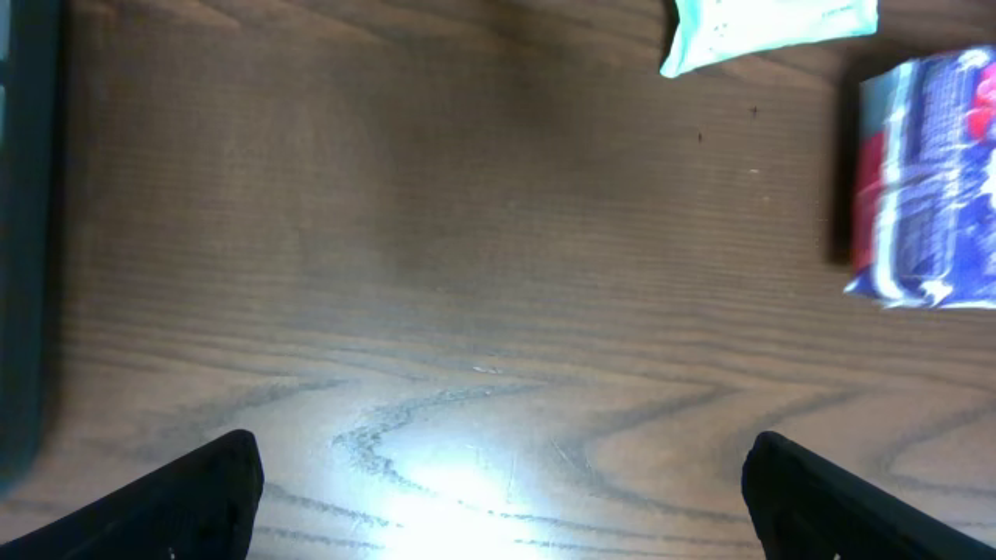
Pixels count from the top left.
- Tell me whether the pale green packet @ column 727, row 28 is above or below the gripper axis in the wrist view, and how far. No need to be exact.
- Move 3 inches up.
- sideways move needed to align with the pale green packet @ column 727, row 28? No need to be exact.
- Close to 5 inches right.
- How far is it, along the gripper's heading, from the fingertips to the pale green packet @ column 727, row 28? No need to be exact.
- Roughly 10 inches.
